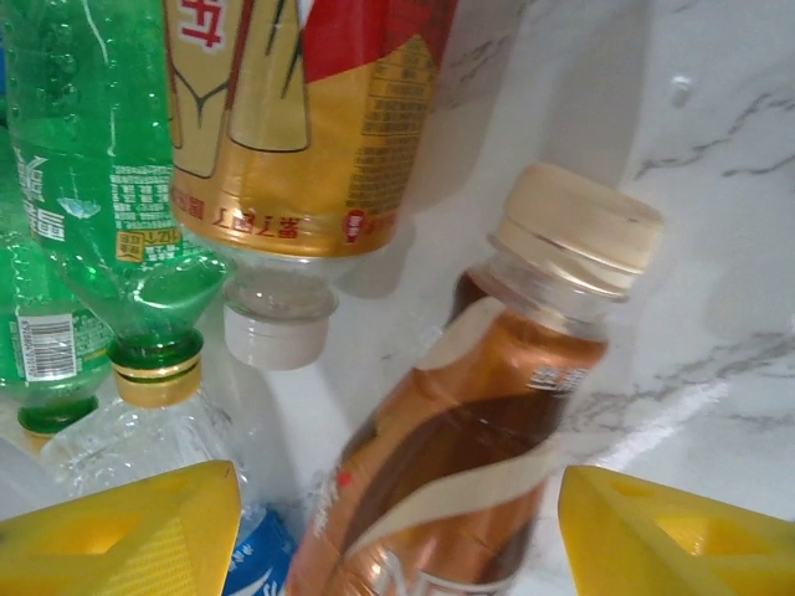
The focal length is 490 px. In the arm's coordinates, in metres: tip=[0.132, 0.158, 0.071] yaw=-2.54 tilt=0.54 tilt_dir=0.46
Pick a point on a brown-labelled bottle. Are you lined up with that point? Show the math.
Brown-labelled bottle: at (429, 503)
Going straight down, the gripper lands at: (440, 442)
Error right in the image: about 0.000 m
Error up in the image: about -0.014 m
Image right, in the arm's axes = (cos(yaw), sin(yaw)) = (cos(-2.54), sin(-2.54)) = (-0.824, -0.566)
Image up, in the arm's axes = (-sin(yaw), cos(yaw)) = (0.566, -0.824)
Move = error right * image right + error up * image up = 0.000 * (-0.824, -0.566) + (-0.014) * (0.566, -0.824) = (-0.008, 0.012) m
New position = tip + move = (0.132, 0.158) + (-0.008, 0.012) = (0.124, 0.170) m
Distance to move = sqrt((-0.008)^2 + 0.012^2) = 0.014 m
Lined up (within 0.02 m)? 0.014 < 0.02, so yes
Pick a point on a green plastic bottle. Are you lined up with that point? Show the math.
Green plastic bottle: at (83, 61)
Going straight down, the gripper lands at: (440, 442)
Error right in the image: about -0.095 m
Error up in the image: about 0.080 m
Image right, in the arm's axes = (cos(yaw), sin(yaw)) = (cos(-2.54), sin(-2.54)) = (-0.824, -0.566)
Image up, in the arm's axes = (-sin(yaw), cos(yaw)) = (0.566, -0.824)
Move = error right * image right + error up * image up = -0.095 * (-0.824, -0.566) + 0.080 * (0.566, -0.824) = (0.124, -0.012) m
New position = tip + move = (0.132, 0.158) + (0.124, -0.012) = (0.256, 0.146) m
Distance to move = sqrt(0.124^2 + (-0.012)^2) = 0.125 m
Lined up (within 0.02 m)? 0.125 >= 0.02, so no
